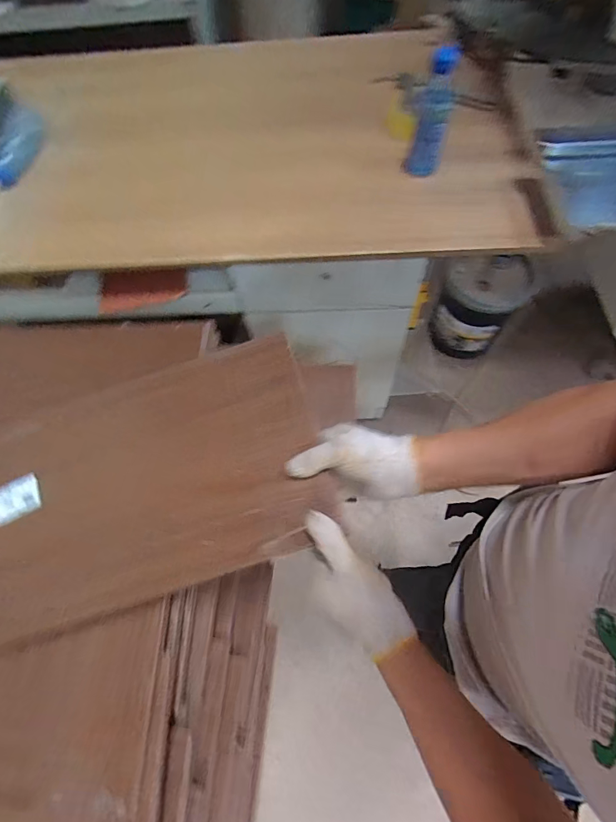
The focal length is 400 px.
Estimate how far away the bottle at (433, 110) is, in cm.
74.6
